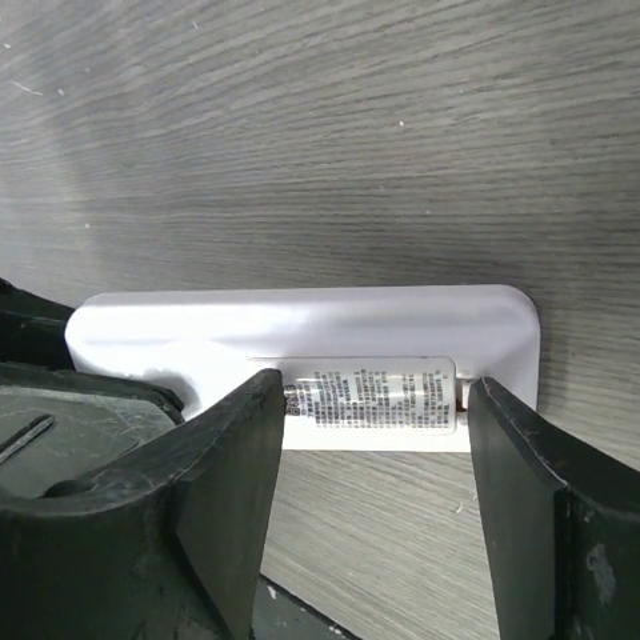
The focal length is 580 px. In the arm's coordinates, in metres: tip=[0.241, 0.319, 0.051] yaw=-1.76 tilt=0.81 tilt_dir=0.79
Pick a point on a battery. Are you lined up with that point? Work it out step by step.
Battery: at (372, 398)
Spot straight below the gripper: (375, 386)
Offset right in the image ≈ 0.000 m
Offset up in the image ≈ -0.002 m
Image right, in the arm's axes = (cos(yaw), sin(yaw)) = (cos(-1.76), sin(-1.76)) = (-0.188, -0.982)
Image up, in the arm's axes = (-sin(yaw), cos(yaw)) = (0.982, -0.188)
Move = offset right × image right + offset up × image up = 0.000 × (-0.188, -0.982) + (-0.002) × (0.982, -0.188) = (-0.002, 0.000) m
Target = tip + move = (0.241, 0.319) + (-0.002, 0.000) = (0.239, 0.319) m
Length of the move = √((-0.002)² + 0.000²) = 0.002 m
Lined up (within 0.02 m)? 0.002 < 0.02, so yes
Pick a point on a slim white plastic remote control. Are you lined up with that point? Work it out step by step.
Slim white plastic remote control: at (314, 335)
Spot straight below the gripper: (375, 386)
Offset right in the image ≈ -0.016 m
Offset up in the image ≈ 0.012 m
Image right, in the arm's axes = (cos(yaw), sin(yaw)) = (cos(-1.76), sin(-1.76)) = (-0.188, -0.982)
Image up, in the arm's axes = (-sin(yaw), cos(yaw)) = (0.982, -0.188)
Move = offset right × image right + offset up × image up = -0.016 × (-0.188, -0.982) + 0.012 × (0.982, -0.188) = (0.015, 0.013) m
Target = tip + move = (0.241, 0.319) + (0.015, 0.013) = (0.256, 0.332) m
Length of the move = √(0.015² + 0.013²) = 0.01985 m
Lined up (within 0.02 m)? 0.01985 < 0.02, so yes
